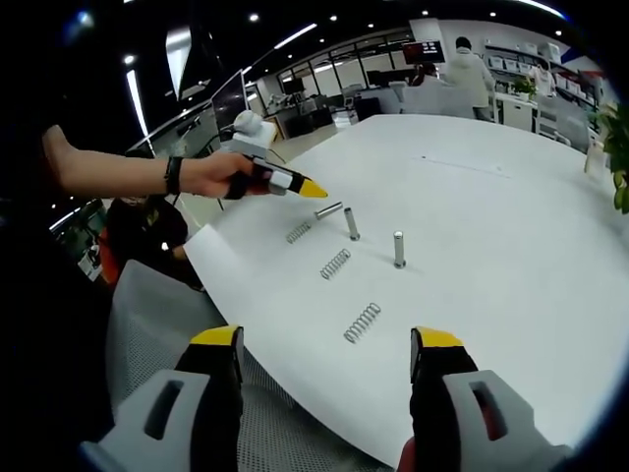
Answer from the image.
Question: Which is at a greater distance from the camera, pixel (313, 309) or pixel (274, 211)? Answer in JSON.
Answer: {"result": "pixel (274, 211)"}

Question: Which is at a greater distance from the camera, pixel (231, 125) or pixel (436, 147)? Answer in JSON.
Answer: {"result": "pixel (231, 125)"}

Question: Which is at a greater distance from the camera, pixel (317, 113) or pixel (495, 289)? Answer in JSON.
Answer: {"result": "pixel (317, 113)"}

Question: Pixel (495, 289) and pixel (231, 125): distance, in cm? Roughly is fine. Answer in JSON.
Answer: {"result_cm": 83}

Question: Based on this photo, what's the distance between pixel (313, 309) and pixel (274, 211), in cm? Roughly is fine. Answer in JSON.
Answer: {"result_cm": 30}

